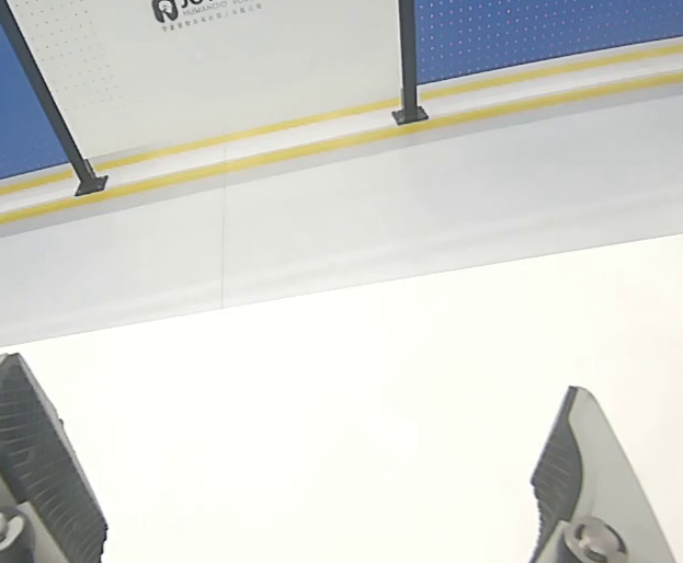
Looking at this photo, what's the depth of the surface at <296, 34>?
227 centimetres
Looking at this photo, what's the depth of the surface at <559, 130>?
225 centimetres
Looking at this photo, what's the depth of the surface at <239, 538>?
28 centimetres
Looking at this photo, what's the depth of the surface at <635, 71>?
256 centimetres
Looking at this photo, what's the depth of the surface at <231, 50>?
227 centimetres
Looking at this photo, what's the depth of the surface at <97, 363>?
40 centimetres
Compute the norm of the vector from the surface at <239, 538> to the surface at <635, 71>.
287 centimetres
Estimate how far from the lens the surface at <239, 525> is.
29 centimetres
